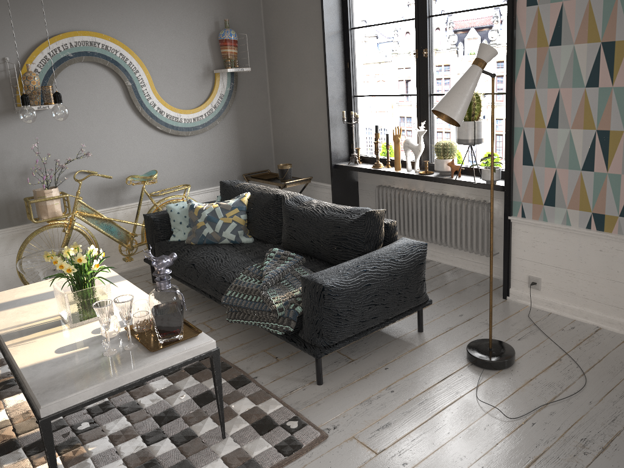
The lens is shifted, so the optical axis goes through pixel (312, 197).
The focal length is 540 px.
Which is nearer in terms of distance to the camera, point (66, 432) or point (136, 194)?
point (66, 432)

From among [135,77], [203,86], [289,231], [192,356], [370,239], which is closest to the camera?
[192,356]

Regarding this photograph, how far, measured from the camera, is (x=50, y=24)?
4.22m

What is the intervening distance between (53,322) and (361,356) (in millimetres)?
1653

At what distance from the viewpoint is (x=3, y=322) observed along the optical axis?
2672 millimetres

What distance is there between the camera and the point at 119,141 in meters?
4.67

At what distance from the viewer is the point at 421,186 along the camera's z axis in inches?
180

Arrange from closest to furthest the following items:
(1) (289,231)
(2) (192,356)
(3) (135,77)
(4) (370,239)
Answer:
(2) (192,356) < (4) (370,239) < (1) (289,231) < (3) (135,77)

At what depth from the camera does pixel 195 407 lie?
8.89 ft

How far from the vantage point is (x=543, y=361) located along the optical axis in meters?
2.95

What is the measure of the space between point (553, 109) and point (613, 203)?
0.65m

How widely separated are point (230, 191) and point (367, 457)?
99.8 inches

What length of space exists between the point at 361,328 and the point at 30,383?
1.59 metres

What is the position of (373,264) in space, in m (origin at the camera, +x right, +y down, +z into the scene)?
(0.34, 0.37, 2.97)

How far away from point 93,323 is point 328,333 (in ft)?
3.80

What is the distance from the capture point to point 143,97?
471 cm

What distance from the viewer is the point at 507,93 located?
3.45 meters

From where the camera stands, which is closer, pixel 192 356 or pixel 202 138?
pixel 192 356

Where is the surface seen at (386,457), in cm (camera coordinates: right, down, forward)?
(32, 111, 230)

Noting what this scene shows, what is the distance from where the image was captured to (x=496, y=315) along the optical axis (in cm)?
352

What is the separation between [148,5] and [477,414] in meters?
4.08

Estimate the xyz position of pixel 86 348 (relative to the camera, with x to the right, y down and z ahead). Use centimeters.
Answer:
(-98, 66, 234)

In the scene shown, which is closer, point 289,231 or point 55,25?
point 289,231
